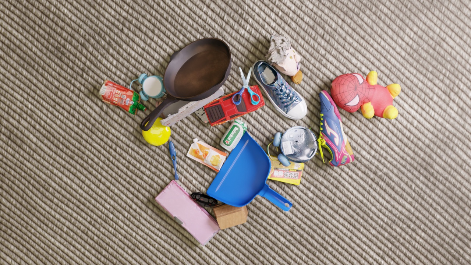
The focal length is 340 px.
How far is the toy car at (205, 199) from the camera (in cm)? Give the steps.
Edges: (191, 194), (216, 205)
Real span ~ 9.3 cm
Span in the image = sqrt((216 - 191)**2 + (205 - 194)**2) = 27 px
Depth = focal length * real span / span in the image = 340 * 9.3 / 27 = 117.1 cm
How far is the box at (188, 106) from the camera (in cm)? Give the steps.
Edges: (162, 124), (223, 87)
Real span ~ 22.6 cm
Span in the image = sqrt((223 - 162)**2 + (124 - 87)**2) = 71 px
Depth = focal length * real span / span in the image = 340 * 22.6 / 71 = 108.2 cm
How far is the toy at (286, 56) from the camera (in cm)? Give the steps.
Edges: (271, 35), (299, 84)
Real span ~ 17.2 cm
Span in the image = sqrt((299 - 271)**2 + (84 - 35)**2) = 56 px
Depth = focal length * real span / span in the image = 340 * 17.2 / 56 = 104.4 cm
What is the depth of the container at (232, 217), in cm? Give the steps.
Edges: (213, 212), (248, 212)
Real span ~ 11.4 cm
Span in the image = 248 - 213 = 35 px
Depth = focal length * real span / span in the image = 340 * 11.4 / 35 = 110.7 cm
